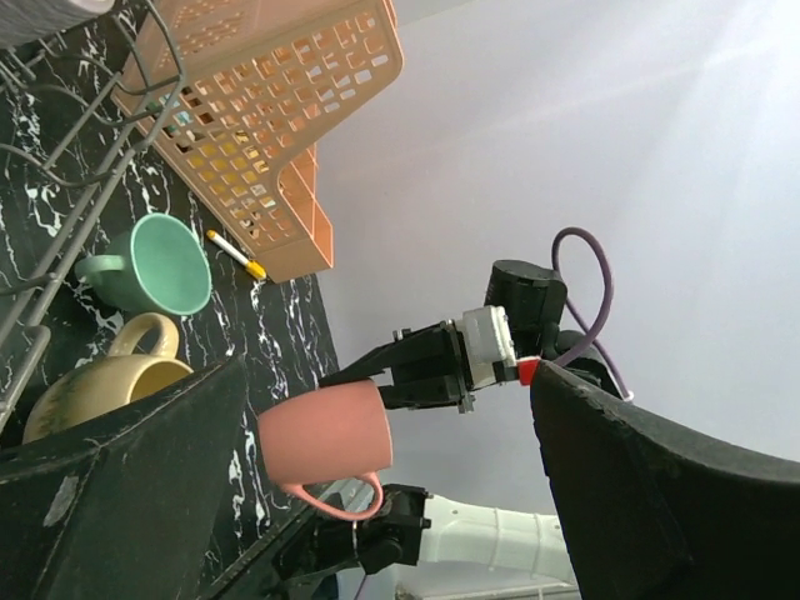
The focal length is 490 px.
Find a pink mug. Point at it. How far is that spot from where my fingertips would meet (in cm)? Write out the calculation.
Where the fingertips would meet: at (385, 366), depth ≈ 14.9 cm
Pink mug: at (329, 434), depth ≈ 39.9 cm
Forward = object depth − fingertip depth = 39.9 − 14.9 = 25.0 cm
Right of the fingertips ≈ -4.8 cm
Down from the fingertips ≈ 8.7 cm
Straight-line distance = √(forward² + right² + down²) = √(25.0² + (-4.8)² + 8.7²) = 26.9 cm
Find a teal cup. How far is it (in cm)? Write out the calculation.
Position in the image: (154, 269)
Edges: (111, 305), (199, 245)
Size in pixels = √((199 − 111)² + (305 − 245)²) = 107 px
Physical size ≈ 9.1 cm
Depth = focal length × physical size ÷ size in pixels = 490 × 9.1 ÷ 107 = 41.7 cm
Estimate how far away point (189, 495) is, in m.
0.108
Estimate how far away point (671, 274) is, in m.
0.770
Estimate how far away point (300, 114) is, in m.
0.496
